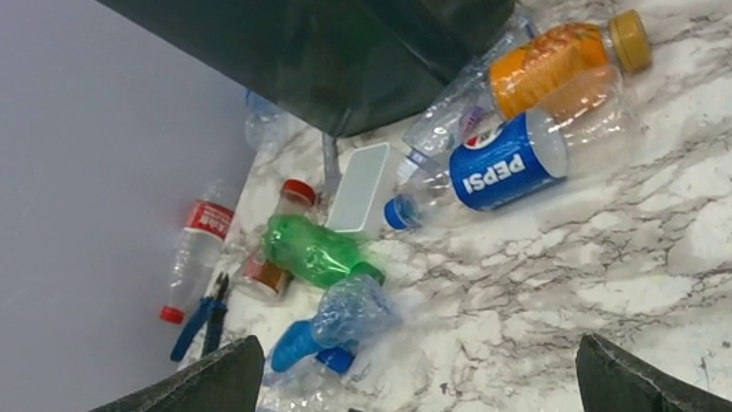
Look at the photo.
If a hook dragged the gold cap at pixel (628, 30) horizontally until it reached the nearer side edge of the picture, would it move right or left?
Right
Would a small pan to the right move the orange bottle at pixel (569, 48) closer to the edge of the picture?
No
